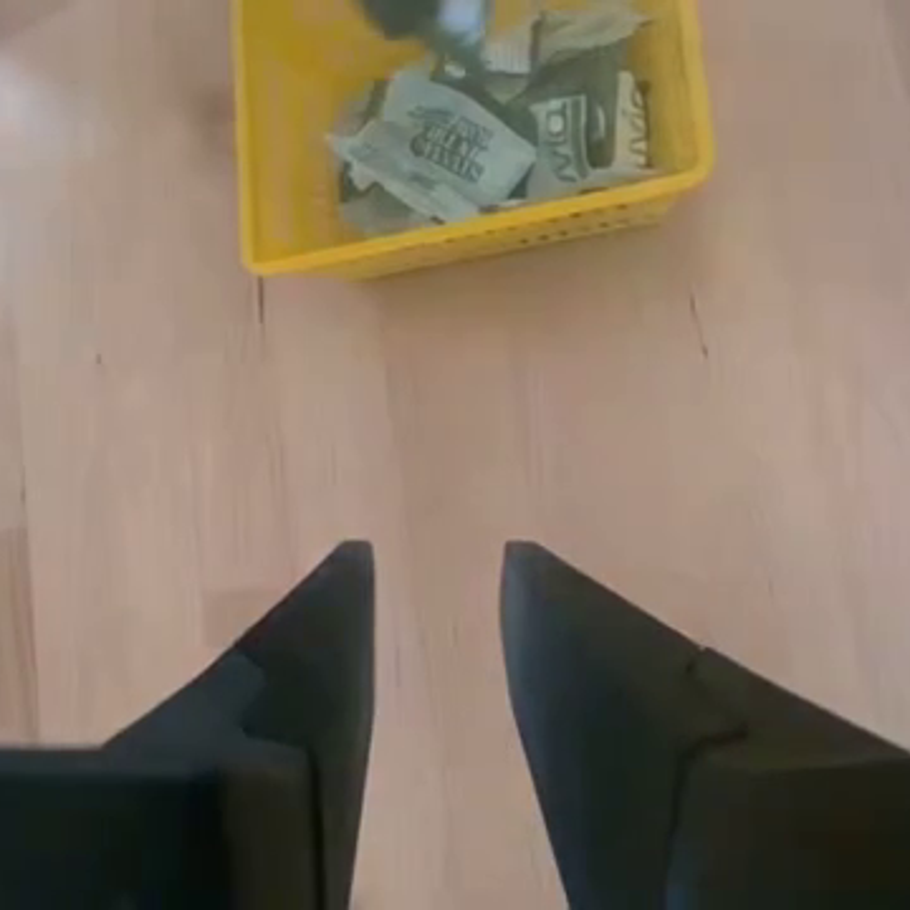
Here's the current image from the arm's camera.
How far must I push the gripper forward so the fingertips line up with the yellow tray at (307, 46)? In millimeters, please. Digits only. 259
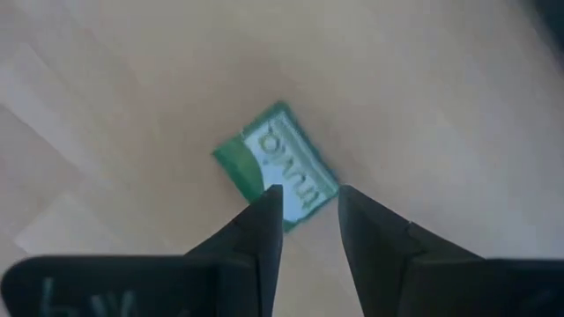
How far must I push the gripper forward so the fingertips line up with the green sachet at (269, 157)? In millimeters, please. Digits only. 26
